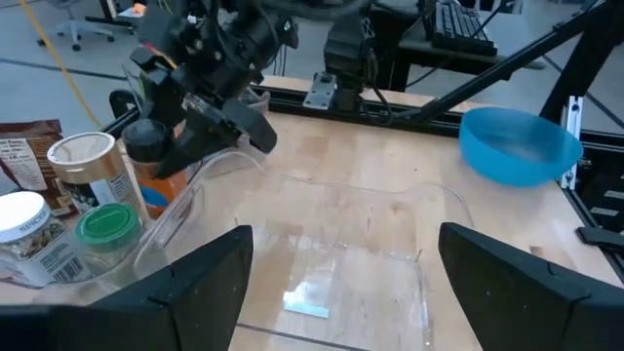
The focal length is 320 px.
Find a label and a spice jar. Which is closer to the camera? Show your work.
Label: pixel (18, 156), depth ≈ 33.0 cm
Spice jar: pixel (42, 258), depth ≈ 25.9 cm
Compare the depths: 25.9 < 33.0
Closer to the camera: spice jar
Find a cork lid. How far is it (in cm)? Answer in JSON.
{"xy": [85, 146], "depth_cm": 30.9}
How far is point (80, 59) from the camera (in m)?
3.000
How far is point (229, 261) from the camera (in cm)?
8.4
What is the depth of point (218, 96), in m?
0.285
